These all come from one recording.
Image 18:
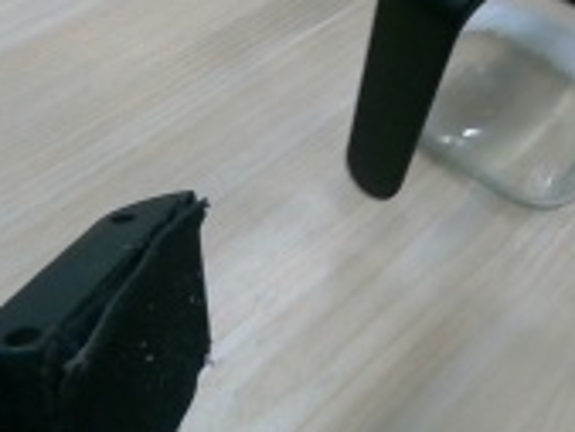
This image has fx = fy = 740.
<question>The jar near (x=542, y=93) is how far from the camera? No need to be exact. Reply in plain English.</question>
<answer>The distance between the lens and the jar near (x=542, y=93) is 17 centimetres.</answer>
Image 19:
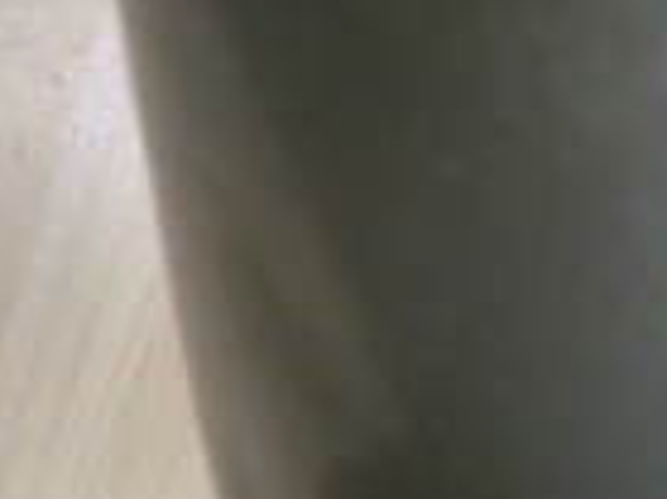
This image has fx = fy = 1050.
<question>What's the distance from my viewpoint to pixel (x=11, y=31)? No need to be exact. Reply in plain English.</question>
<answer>The camera is separated from pixel (x=11, y=31) by 24 centimetres.</answer>
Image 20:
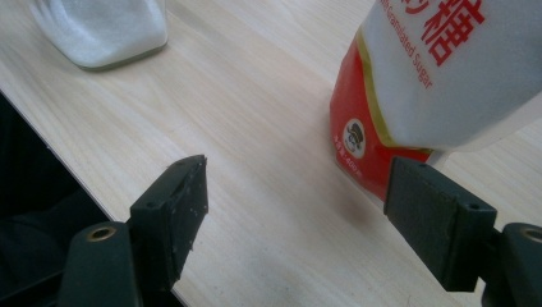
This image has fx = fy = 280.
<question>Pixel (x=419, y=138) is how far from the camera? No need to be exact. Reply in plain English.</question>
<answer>Pixel (x=419, y=138) appears at a camera distance of 12 centimetres.</answer>
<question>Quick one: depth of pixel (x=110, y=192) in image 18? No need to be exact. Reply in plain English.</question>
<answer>Pixel (x=110, y=192) in image 18 is at a depth of 19 centimetres.</answer>
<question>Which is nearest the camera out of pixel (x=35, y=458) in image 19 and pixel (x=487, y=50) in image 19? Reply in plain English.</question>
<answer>Of pixel (x=35, y=458) in image 19 and pixel (x=487, y=50) in image 19, the lower depth value goes to pixel (x=487, y=50) in image 19.</answer>
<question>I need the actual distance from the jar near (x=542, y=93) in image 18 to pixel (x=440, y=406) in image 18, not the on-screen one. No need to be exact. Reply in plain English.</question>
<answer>From the jar near (x=542, y=93) in image 18 to pixel (x=440, y=406) in image 18 it is 8 centimetres.</answer>
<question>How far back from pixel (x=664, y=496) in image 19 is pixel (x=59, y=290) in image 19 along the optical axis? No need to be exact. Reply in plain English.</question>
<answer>The range offset of pixel (x=59, y=290) in image 19 beyond pixel (x=664, y=496) in image 19 is 23 centimetres.</answer>
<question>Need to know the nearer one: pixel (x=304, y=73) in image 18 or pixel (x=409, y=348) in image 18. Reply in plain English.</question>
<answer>Comparing pixel (x=304, y=73) in image 18 with pixel (x=409, y=348) in image 18, the nearer to the camera is pixel (x=409, y=348) in image 18.</answer>
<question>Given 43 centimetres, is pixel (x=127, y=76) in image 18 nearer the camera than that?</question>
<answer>Yes</answer>
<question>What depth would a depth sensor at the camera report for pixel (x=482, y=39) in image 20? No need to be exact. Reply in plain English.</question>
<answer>Looking through the camera, pixel (x=482, y=39) in image 20 is about 9 centimetres away.</answer>
